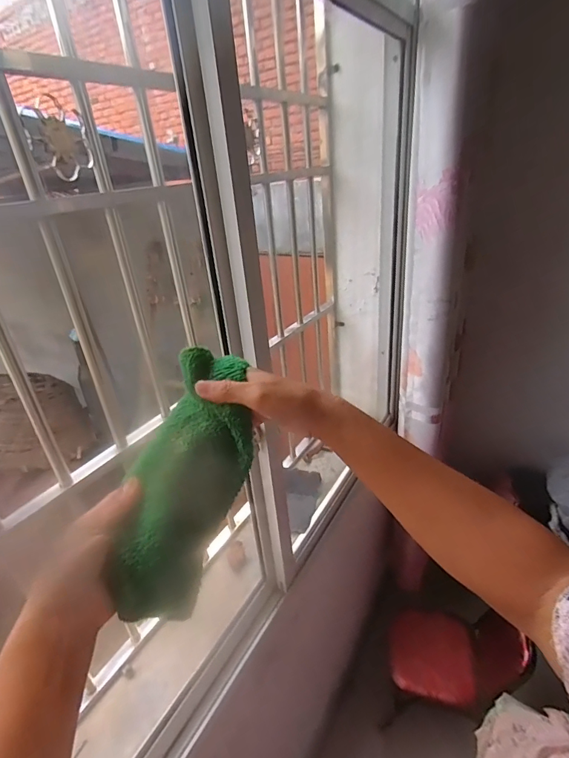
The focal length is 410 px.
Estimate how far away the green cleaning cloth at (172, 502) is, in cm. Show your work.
Opposite edges: (237, 357), (127, 623)
Physical size ≈ 25.2 cm
Size in the image = √((237 - 127)² + (623 - 357)²) = 288 px
Distance = focal length × physical size / size in the image = 410 × 25.2 / 288 = 35.9 cm
